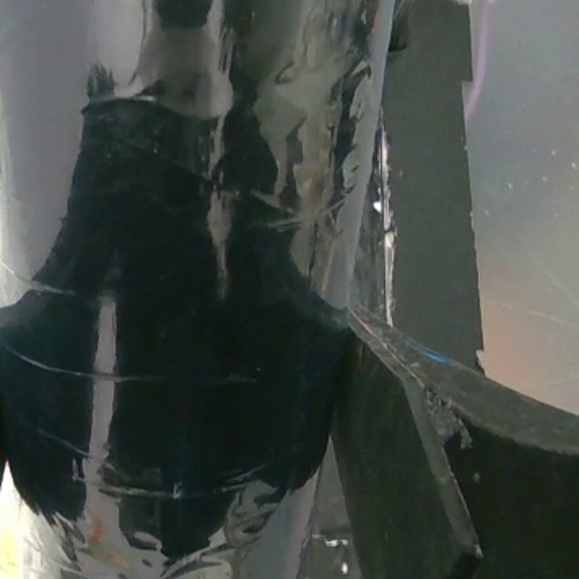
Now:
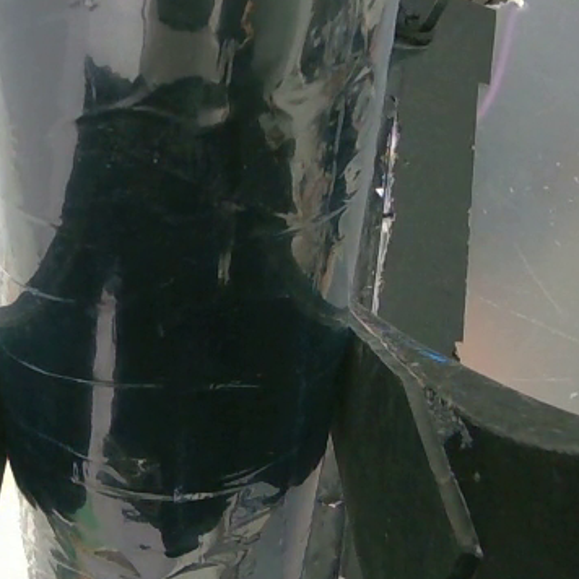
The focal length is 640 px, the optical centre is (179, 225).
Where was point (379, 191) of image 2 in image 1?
[377, 205]
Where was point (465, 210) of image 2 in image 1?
[467, 213]
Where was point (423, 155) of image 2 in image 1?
[416, 163]
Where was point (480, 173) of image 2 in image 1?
[476, 173]
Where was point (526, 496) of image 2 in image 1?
on the gripper
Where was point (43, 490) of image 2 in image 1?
on the gripper
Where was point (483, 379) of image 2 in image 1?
on the gripper
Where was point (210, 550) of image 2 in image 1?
moved
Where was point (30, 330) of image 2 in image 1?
on the gripper
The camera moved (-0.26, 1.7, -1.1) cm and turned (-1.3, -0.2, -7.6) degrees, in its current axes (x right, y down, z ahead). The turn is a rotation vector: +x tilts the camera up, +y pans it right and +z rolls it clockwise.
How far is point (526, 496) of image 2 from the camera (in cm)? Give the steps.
Match in image 1: it moves with the camera, so can't triangulate
Estimated depth ≈ 6.2 cm
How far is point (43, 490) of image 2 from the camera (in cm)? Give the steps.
Match in image 1: it moves with the camera, so can't triangulate
Estimated depth ≈ 11.3 cm
